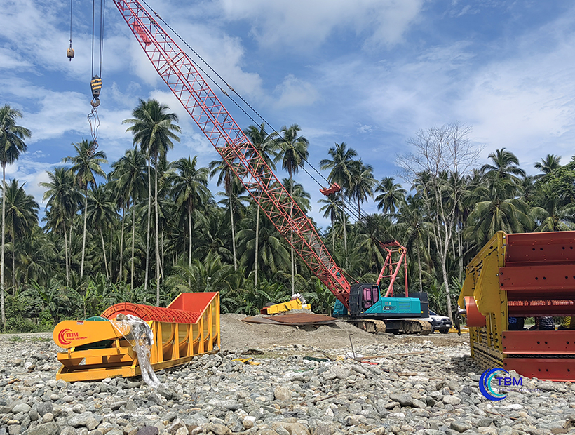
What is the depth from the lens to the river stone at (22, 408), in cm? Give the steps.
Edge pixels: (11, 409), (30, 408)
True size parallel to the image plane ≈ 24.6 cm
Size in the image = √((30 - 11)² + (409 - 408)²) = 19 px
Focal length ≈ 470 px
Distance = focal length × true size / size in the image = 470 × 24.6 / 19 = 608.5 cm
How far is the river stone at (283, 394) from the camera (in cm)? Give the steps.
Edge pixels: (273, 393), (291, 393)
True size parallel to the image plane ≈ 27.0 cm
Size in the image = 291 - 273 = 18 px
Distance = focal length × true size / size in the image = 470 × 27.0 / 18 = 705.0 cm
